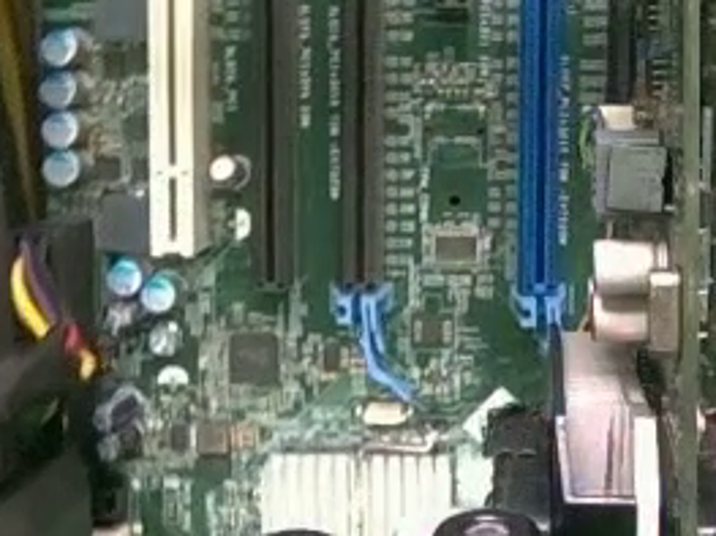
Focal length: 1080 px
Operator: Depth reading at point (387, 39)?
Robot: 246 millimeters
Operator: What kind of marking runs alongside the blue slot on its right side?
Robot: Small white printed lettering runs along the board beside it.
Operator: In this picture, how far from the camera is the board at (453, 210)?
Robot: 251 millimeters
Operator: What's the range from the camera to point (363, 107)?
Robot: 241 millimeters
Operator: How far from the board at (453, 210) is point (458, 327)?
Robot: 28 millimeters
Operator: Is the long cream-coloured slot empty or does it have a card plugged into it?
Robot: Empty
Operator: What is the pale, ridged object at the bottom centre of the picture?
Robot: It is a finned metal heatsink.
